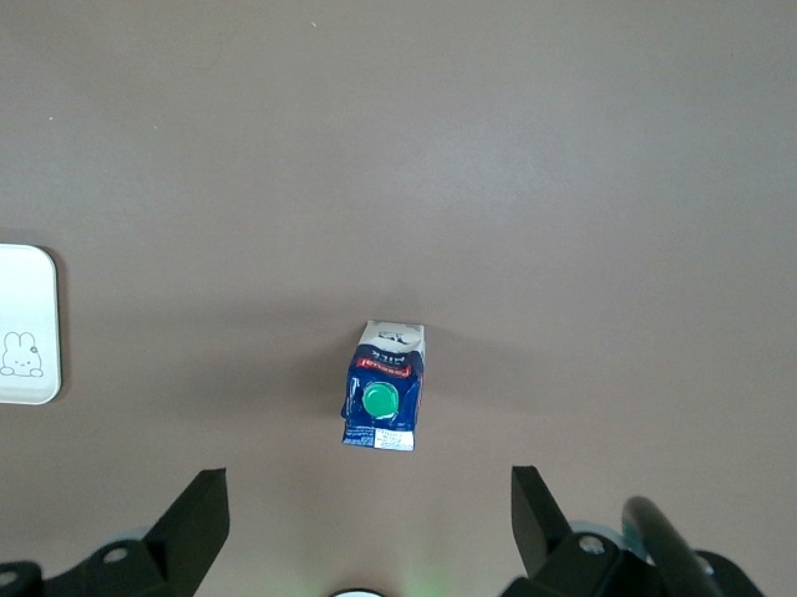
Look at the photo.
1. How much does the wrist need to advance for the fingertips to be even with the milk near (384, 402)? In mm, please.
~284 millimetres
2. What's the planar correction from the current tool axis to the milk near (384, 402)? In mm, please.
3 millimetres to the left; 69 millimetres down
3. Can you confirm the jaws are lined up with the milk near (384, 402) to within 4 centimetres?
no
